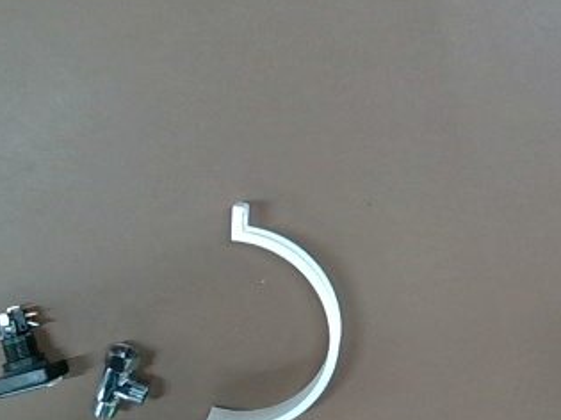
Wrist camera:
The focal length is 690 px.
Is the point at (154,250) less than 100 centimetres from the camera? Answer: Yes.
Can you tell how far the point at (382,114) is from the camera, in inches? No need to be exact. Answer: About 20 inches.
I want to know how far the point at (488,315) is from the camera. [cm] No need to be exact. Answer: About 51 centimetres.
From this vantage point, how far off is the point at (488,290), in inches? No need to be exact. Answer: About 20 inches.
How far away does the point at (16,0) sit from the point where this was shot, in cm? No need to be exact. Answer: About 52 centimetres.
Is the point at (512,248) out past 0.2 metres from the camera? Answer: Yes.
